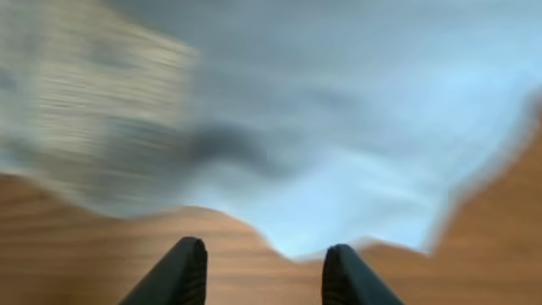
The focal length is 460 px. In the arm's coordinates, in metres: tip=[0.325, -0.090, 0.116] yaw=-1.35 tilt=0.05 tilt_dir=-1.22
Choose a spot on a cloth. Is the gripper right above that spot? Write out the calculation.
Cloth: pixel (284, 24)
Where the gripper would land: (251, 52)
Error right in the image ~ 0.014 m
Error up in the image ~ 0.013 m
Image right, in the arm's axes = (cos(yaw), sin(yaw)) = (cos(-1.35), sin(-1.35)) = (0.219, -0.976)
Image up, in the arm's axes = (-sin(yaw), cos(yaw)) = (0.976, 0.219)
Move = error right * image right + error up * image up = 0.014 * (0.219, -0.976) + 0.013 * (0.976, 0.219) = (0.016, -0.011) m
Goal = tip + move = (0.325, -0.090) + (0.016, -0.011) = (0.341, -0.101) m
Distance to move = sqrt(0.016**2 + (-0.011)**2) = 0.019 m
Lined up (within 0.02 m)? 0.019 < 0.02, so yes
